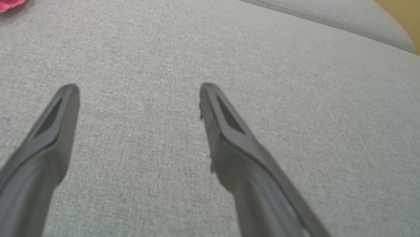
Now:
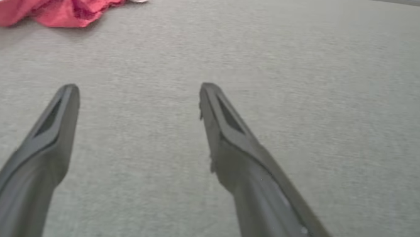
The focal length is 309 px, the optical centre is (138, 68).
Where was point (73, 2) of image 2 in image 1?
out of view
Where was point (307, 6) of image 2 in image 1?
[252, 20]
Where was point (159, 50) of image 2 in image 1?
[88, 51]
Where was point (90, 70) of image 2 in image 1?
out of view
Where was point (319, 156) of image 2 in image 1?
hidden
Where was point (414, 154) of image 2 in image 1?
[336, 197]
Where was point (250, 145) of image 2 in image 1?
on the gripper
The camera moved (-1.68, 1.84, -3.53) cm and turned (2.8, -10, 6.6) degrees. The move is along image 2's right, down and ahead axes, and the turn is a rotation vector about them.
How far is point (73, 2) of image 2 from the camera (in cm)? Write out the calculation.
Match in image 1: out of view, so can't triangulate
Estimated depth ≈ 30.8 cm
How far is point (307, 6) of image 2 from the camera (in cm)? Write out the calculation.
Match in image 1: (252, 20)
Lens distortion: small
With the camera's turn undone = (252, 20) rotated by (-2.8, 10, -6.6) degrees = (311, 15)
Shift in y = 15 - 6 = 9 px, too small to triangulate
Estimated depth ≈ 39.3 cm
